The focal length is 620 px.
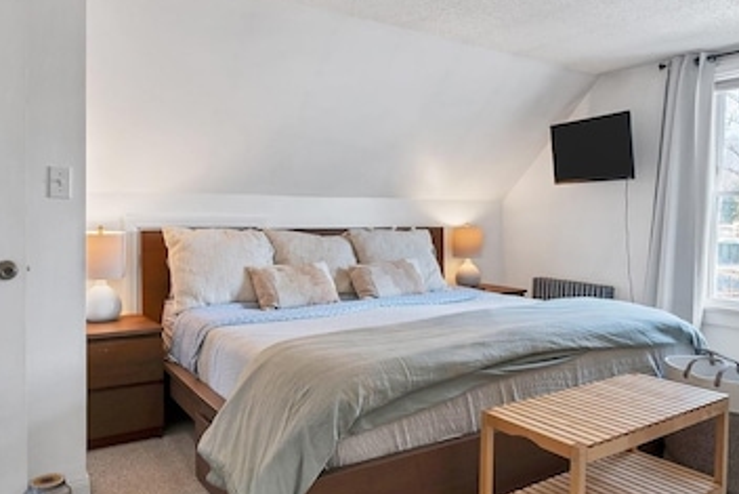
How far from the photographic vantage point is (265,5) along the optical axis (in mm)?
3223

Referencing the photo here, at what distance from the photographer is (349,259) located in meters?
4.14

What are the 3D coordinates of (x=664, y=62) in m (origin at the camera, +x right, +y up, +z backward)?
(2.02, 1.26, -4.01)

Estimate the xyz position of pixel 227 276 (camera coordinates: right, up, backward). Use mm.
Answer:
(-793, -165, -3636)

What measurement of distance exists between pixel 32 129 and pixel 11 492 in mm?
1357

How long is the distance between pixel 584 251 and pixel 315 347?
3063 millimetres

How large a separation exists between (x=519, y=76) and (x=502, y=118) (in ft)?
1.28

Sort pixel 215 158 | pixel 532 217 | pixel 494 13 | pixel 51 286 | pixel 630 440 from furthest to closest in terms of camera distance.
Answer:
pixel 532 217 > pixel 215 158 > pixel 494 13 > pixel 51 286 > pixel 630 440

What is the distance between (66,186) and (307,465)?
1.54m

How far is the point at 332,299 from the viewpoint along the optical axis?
3.66m

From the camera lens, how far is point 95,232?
3608 millimetres

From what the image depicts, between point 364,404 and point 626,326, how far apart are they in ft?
4.45

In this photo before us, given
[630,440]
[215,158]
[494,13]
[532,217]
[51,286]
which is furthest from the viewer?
[532,217]

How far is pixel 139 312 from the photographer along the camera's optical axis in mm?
3823

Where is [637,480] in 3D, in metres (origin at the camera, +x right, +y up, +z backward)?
(1.00, -0.87, -2.23)

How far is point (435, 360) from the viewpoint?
2.09 metres

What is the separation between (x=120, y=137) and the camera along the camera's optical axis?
3.54m

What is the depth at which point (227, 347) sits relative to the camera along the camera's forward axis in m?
2.75

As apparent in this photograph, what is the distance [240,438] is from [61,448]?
0.94 metres

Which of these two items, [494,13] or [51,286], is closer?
[51,286]

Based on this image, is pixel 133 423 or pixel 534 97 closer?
pixel 133 423

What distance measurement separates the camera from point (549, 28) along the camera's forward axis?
344cm

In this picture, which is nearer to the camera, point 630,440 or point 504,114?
point 630,440
